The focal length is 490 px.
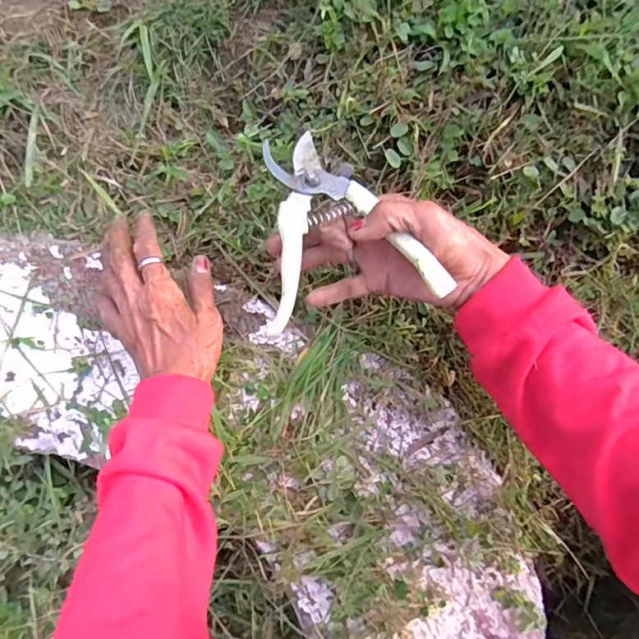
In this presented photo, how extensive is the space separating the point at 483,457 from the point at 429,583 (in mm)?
120

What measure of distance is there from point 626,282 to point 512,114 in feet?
0.544

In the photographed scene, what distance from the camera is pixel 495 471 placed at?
41.8 cm

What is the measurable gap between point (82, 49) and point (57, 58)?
2.3cm

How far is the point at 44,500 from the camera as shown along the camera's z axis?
0.511 meters

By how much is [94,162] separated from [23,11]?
150 millimetres

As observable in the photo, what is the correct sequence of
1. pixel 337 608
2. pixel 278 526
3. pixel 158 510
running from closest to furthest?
1. pixel 158 510
2. pixel 278 526
3. pixel 337 608

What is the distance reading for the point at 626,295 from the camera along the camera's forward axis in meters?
0.404

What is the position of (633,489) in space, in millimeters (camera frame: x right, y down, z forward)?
(182, 98, 285)

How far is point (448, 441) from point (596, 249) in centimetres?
20.1

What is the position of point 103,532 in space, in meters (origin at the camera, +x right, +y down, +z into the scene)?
(-0.119, 0.117, 0.271)

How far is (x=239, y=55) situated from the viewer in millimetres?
420

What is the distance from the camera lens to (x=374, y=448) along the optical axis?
417 mm

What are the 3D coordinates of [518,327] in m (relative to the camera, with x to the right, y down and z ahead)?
(0.124, 0.005, 0.308)

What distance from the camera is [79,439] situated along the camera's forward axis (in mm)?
430

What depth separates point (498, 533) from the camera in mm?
404

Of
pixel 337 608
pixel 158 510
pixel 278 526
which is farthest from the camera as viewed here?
pixel 337 608

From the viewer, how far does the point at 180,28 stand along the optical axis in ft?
1.328

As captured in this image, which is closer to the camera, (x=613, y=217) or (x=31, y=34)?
(x=613, y=217)

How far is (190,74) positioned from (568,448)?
1.359ft

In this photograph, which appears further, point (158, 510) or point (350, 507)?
point (350, 507)

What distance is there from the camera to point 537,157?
0.387 m
